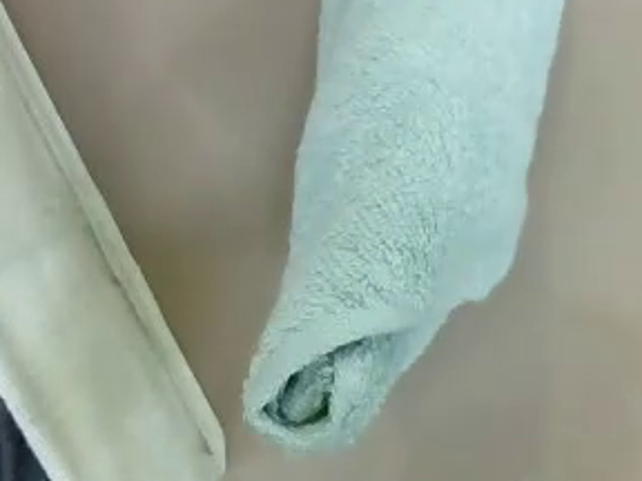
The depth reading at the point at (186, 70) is 33cm.
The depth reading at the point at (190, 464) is 31cm.
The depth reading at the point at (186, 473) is 29cm.
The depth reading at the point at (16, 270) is 24cm.
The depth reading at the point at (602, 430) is 35cm.
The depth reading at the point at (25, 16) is 33cm.
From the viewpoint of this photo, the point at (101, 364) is 26cm away.
